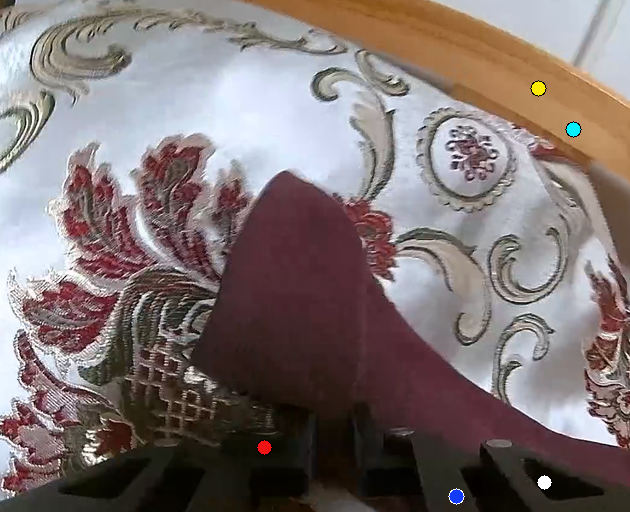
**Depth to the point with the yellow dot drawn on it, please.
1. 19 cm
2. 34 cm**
2

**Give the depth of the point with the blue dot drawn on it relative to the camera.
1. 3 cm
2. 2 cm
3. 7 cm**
3

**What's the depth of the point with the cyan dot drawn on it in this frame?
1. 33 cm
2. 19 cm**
1

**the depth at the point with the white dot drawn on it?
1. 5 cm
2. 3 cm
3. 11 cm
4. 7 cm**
4

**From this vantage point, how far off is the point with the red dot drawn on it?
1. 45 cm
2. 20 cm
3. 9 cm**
3

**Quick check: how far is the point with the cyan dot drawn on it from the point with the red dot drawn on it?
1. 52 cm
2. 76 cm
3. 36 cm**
3

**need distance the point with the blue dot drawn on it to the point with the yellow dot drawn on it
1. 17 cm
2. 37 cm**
2

